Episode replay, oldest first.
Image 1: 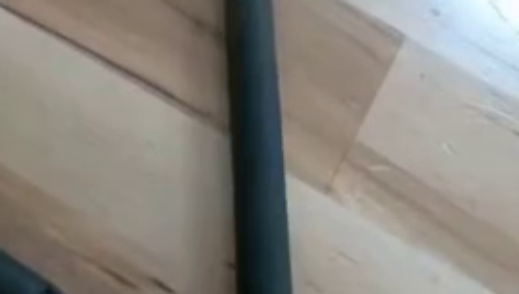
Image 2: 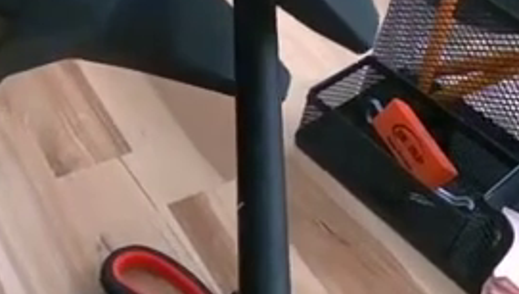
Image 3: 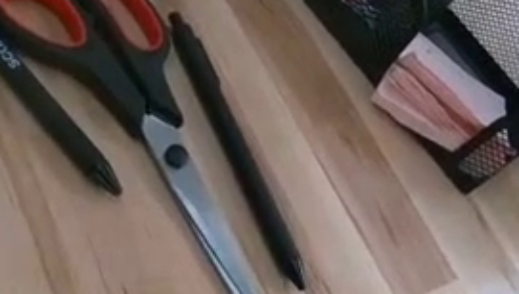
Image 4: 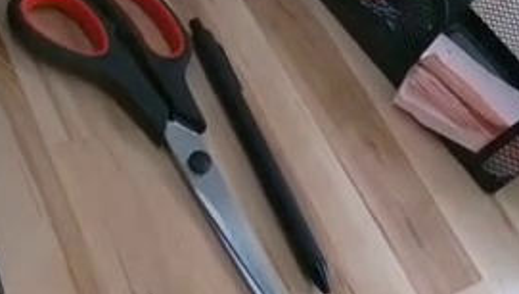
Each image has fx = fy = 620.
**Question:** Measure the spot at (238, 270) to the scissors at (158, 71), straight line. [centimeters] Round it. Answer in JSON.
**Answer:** {"answer_cm": 9}

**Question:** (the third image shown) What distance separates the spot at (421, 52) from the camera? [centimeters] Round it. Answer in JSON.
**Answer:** {"answer_cm": 34}

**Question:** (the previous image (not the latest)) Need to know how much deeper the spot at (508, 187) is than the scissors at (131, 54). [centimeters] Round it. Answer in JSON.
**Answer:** {"answer_cm": 9}

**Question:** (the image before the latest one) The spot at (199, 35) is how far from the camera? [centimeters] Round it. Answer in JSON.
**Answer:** {"answer_cm": 31}

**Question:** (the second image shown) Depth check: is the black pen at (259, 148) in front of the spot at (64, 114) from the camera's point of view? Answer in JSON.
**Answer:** {"answer": true}

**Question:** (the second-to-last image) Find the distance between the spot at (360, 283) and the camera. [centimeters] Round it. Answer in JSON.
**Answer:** {"answer_cm": 27}

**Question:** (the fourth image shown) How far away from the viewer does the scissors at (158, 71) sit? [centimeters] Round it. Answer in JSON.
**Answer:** {"answer_cm": 27}

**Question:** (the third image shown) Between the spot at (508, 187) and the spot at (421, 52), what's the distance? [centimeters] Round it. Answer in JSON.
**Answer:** {"answer_cm": 9}

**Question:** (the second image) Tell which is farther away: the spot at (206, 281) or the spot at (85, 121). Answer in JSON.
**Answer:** {"answer": "spot at (85, 121)"}

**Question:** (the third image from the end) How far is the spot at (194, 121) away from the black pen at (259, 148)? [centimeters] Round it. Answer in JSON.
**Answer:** {"answer_cm": 25}

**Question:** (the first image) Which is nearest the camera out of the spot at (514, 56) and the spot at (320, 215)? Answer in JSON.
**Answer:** {"answer": "spot at (320, 215)"}

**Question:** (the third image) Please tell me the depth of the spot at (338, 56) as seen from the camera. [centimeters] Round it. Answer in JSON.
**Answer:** {"answer_cm": 35}

